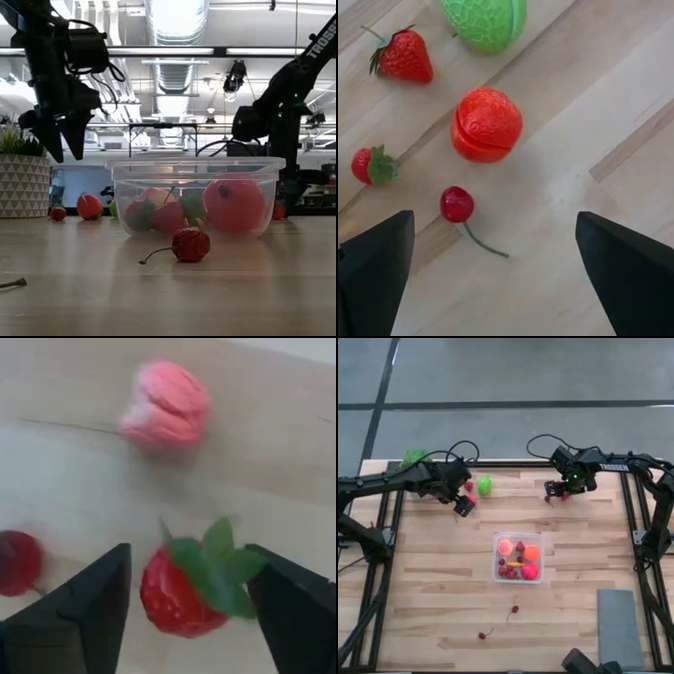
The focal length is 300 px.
how far to the cherry seen at [457, 203] from the fingertips
[inches] Answer: 3.4
Can you tell me the distance from the gripper's fingers to the red ball seen at [486, 124], in inches? Answer: 3.0
